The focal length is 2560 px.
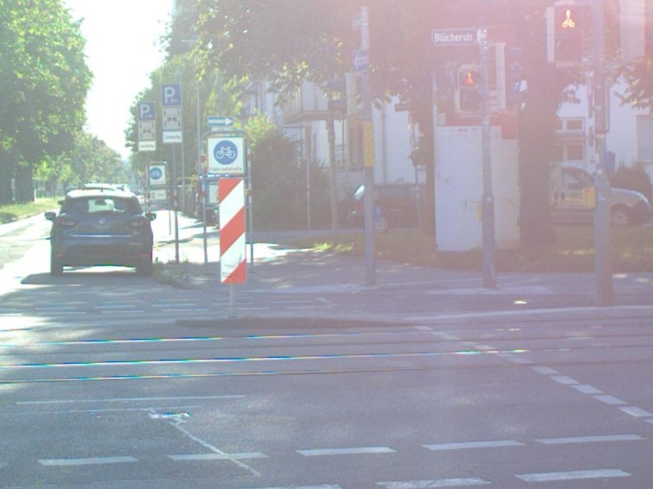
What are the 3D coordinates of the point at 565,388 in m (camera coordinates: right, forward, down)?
(1.56, 16.80, 0.94)

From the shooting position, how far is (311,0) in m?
45.6

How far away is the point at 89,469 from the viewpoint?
42.7ft

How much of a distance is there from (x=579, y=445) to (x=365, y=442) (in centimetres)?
125

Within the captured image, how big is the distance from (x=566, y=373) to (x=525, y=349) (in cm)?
223

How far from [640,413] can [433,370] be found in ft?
10.3

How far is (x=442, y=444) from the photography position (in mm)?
14061

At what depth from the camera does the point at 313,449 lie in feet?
45.6

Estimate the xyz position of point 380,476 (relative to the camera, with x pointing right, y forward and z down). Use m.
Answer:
(0.27, 12.61, 1.14)

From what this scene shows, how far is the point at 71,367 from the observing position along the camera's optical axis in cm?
1922

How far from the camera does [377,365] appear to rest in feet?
61.8

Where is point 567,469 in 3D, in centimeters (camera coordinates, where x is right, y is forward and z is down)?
(120, 1276, 111)

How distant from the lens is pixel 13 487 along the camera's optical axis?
12420mm

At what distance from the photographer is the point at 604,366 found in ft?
60.5

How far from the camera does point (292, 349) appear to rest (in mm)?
20758
